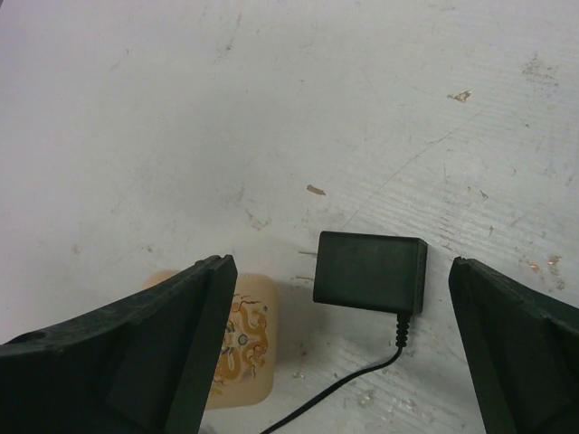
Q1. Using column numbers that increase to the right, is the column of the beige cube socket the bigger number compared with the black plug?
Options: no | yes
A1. no

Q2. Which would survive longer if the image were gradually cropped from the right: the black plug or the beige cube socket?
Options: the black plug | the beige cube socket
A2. the beige cube socket

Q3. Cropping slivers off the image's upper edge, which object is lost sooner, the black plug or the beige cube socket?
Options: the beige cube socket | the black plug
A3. the black plug

